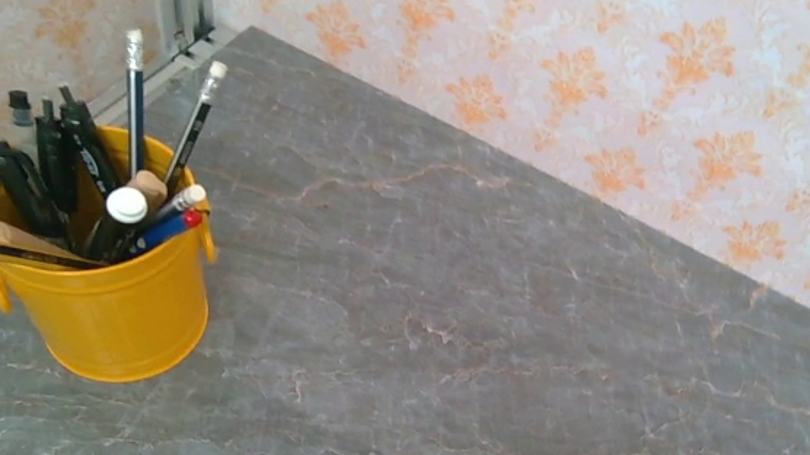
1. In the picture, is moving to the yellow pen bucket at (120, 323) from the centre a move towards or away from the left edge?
towards
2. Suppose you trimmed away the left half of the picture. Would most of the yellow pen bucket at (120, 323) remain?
no
